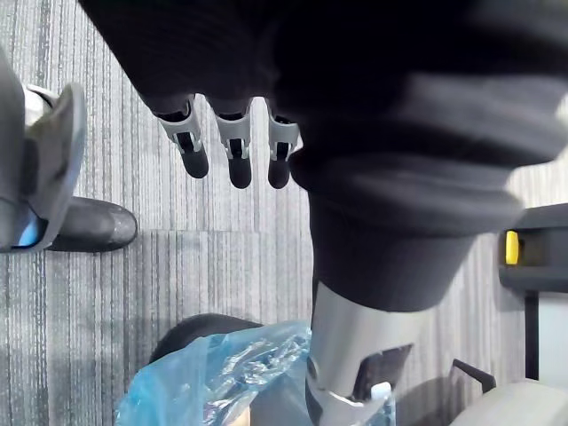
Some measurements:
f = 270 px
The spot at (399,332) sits 72 millimeters from the camera.
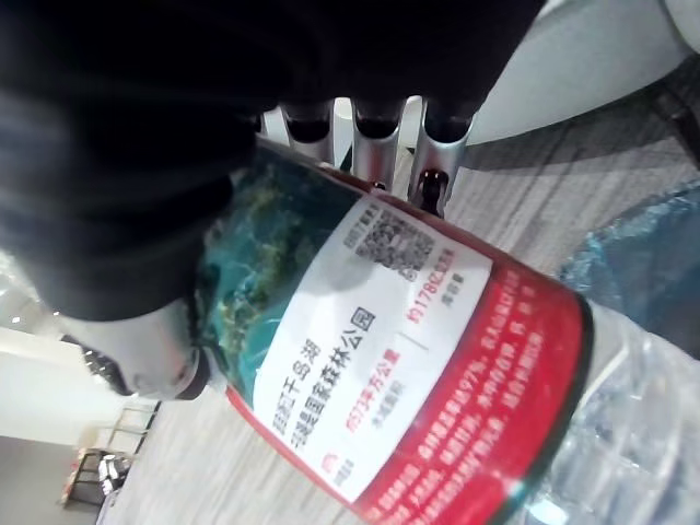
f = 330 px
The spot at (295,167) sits 80 millimeters from the camera.
